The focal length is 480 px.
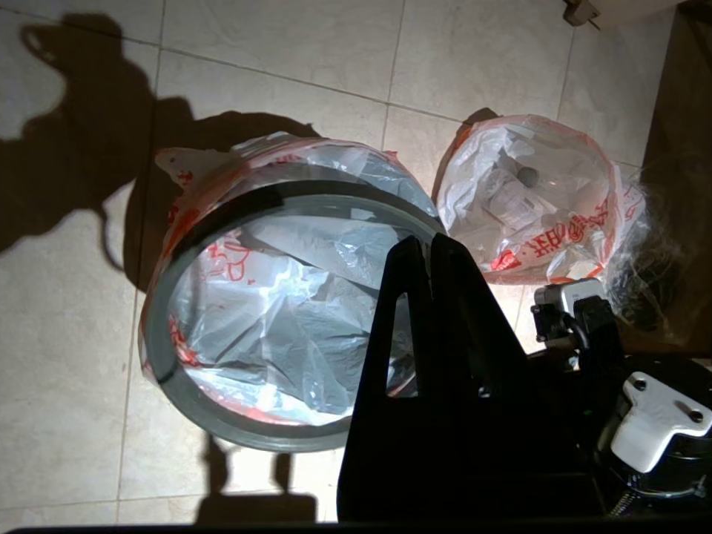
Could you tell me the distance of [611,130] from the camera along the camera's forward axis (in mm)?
842

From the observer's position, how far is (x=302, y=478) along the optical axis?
0.763m

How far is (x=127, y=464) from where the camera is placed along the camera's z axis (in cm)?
67.9

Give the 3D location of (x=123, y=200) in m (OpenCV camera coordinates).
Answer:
(-0.301, -0.086, 0.635)

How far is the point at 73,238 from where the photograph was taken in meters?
0.625

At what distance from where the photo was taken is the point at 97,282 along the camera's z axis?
2.095 feet

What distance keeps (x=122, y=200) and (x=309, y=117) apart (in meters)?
0.271

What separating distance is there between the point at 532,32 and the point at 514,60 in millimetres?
58

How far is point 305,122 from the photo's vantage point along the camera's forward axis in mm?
684

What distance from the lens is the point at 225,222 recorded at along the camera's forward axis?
1.102 feet

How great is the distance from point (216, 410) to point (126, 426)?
347 millimetres

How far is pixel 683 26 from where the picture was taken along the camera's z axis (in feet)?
2.831

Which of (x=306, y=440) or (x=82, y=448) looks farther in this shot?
(x=82, y=448)

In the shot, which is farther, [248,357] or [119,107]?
[119,107]

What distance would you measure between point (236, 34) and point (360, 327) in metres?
0.435

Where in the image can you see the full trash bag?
(531, 201)

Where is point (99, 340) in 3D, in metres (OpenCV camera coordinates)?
(-0.340, 0.097, 0.648)

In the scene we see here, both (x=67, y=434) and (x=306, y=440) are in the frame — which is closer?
(x=306, y=440)
